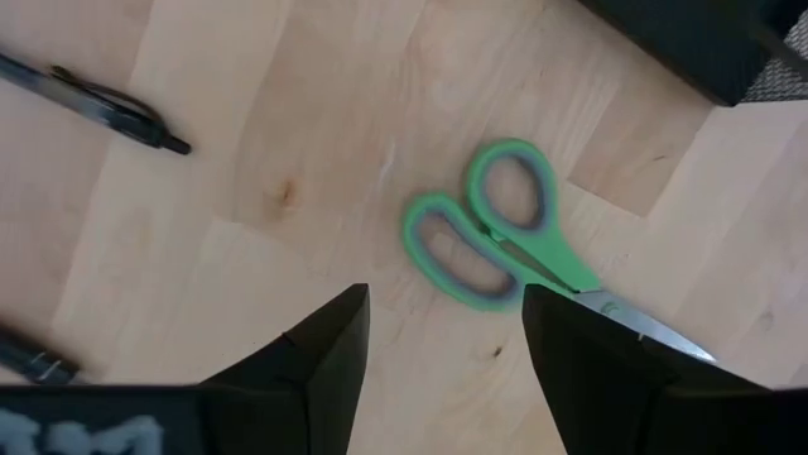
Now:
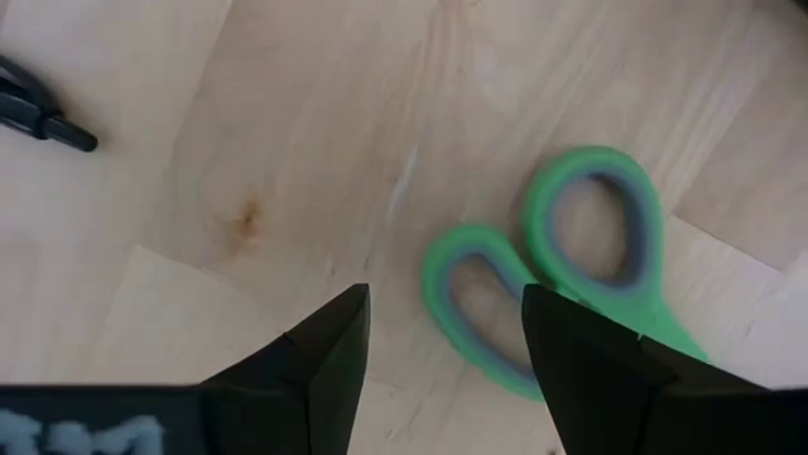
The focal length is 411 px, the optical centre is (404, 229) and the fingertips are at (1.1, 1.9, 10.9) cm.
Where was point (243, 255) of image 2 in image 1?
[284, 220]
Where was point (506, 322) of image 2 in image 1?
[461, 256]
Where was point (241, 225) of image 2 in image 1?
[282, 199]
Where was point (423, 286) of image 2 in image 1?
[403, 237]
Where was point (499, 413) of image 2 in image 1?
[462, 323]
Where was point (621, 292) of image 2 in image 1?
[533, 234]
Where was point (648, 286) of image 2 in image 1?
[551, 229]
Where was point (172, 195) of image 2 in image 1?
[237, 181]
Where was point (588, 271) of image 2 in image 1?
[512, 221]
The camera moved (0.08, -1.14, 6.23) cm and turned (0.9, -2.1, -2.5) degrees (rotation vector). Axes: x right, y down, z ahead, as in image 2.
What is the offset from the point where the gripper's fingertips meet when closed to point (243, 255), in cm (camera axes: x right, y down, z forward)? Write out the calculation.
Match in image 1: (284, 220)
Lens distortion: small
Without the rotation = (284, 220) rotated by (-0.9, 2.1, 2.5) degrees = (301, 222)
Parallax in x = 301 - 243 = 58 px
Pixels from centre = 301 - 404 = -103 px
Depth = (focal length * move right - pixels from centre * move ahead) / parallax = (411 * 0.08 - (-103) * 6.23) / 58 = (32.88 - (-641.69)) / 58 = 674.57 / 58 = 11.6 cm
Right of the camera = (x - centre x) * depth / focal length = (243 - 404) * 11.6 / 411 = -4.5 cm
Down from the camera = (y - centre y) * depth / focal length = (255 - 229) * 11.6 / 411 = 0.7 cm
From the fingertips = (right, down, depth) - fingertips = (-4.5, 0.7, 11.6) - (1.1, 1.9, 10.9) = (-5.6, -1.2, 0.7) cm
Between the fingers? no
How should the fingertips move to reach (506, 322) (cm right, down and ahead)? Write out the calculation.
Match in image 1: (461, 256)
Lens distortion: small
Without the rotation = (461, 256) rotated by (-0.9, 2.1, 2.5) degrees = (475, 265)
Parallax in y = 265 - 322 = -57 px
Pixels from centre = 265 - 229 = 36 px
Depth = (focal length * move down - pixels from centre * move ahead) / parallax = (411 * (-1.14) - 36 * 6.23) / (-57) = (-468.54 - 224.28) / (-57) = -692.82 / (-57) = 12.2 cm
Right of the camera = (x - centre x) * depth / focal length = (506 - 404) * 12.2 / 411 = 3.0 cm
Down from the camera = (y - centre y) * depth / focal length = (322 - 229) * 12.2 / 411 = 2.8 cm
From the fingertips = (right, down, depth) - fingertips = (3.0, 2.8, 12.2) - (1.1, 1.9, 10.9) = (1.9, 0.9, 1.3) cm
Between the fingers? maybe
